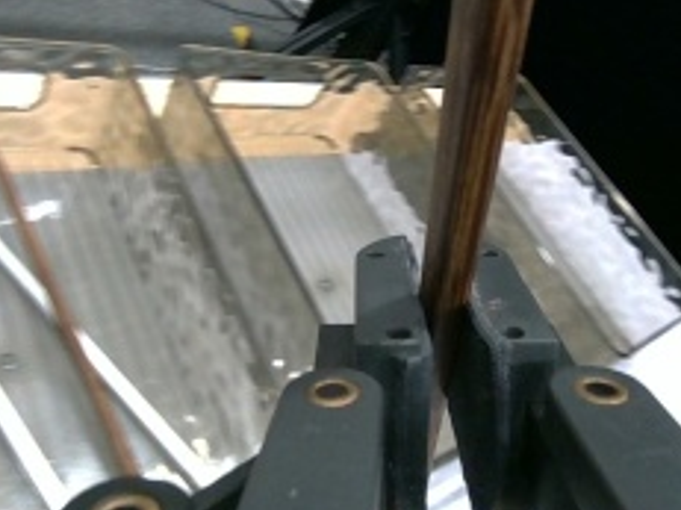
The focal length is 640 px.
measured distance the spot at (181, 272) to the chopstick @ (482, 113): 0.263 m
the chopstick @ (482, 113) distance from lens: 0.068 m
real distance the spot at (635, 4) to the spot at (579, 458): 1.264 m
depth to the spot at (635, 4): 1.117 m
